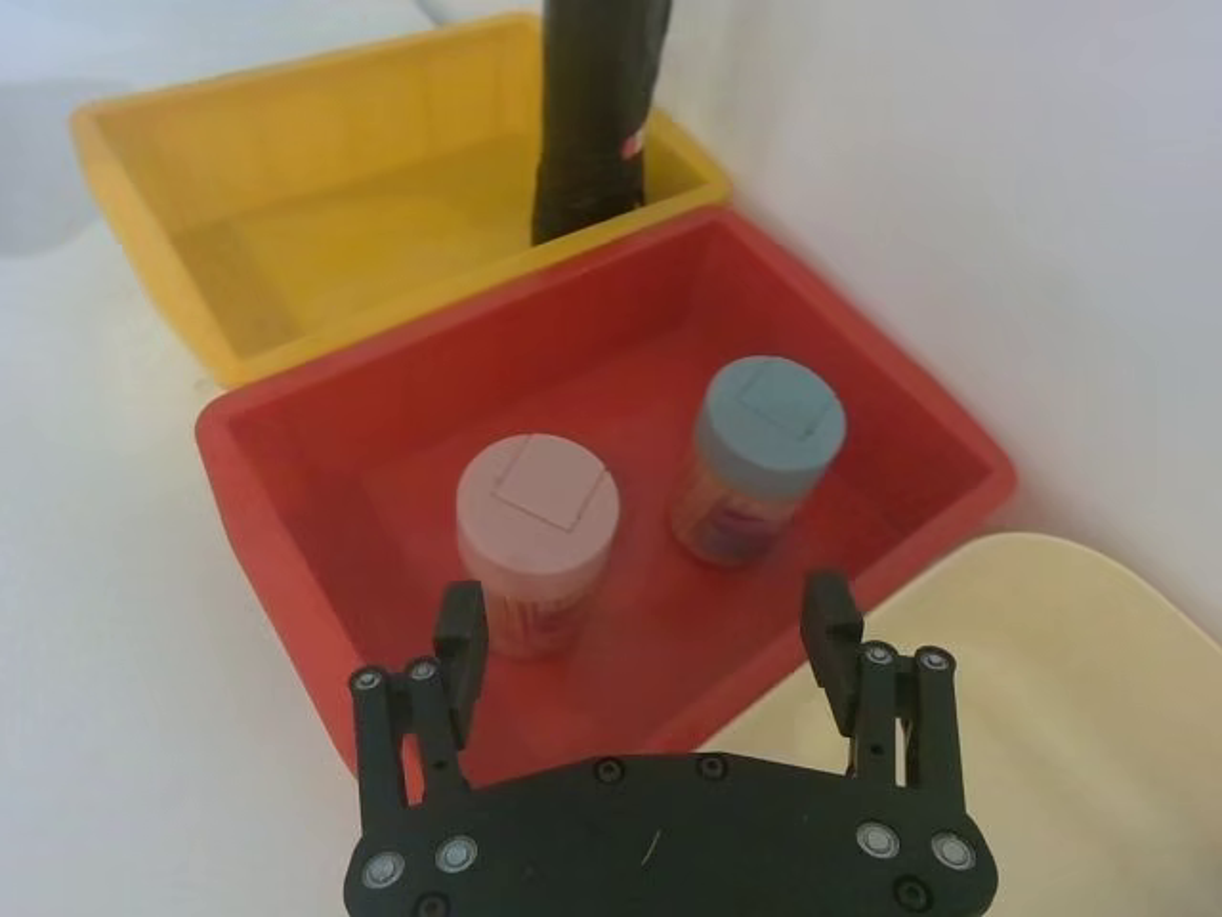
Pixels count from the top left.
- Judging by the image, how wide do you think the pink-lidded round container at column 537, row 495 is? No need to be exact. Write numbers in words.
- Four centimetres
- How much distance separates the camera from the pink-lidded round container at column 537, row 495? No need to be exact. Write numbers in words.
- Twenty-three centimetres
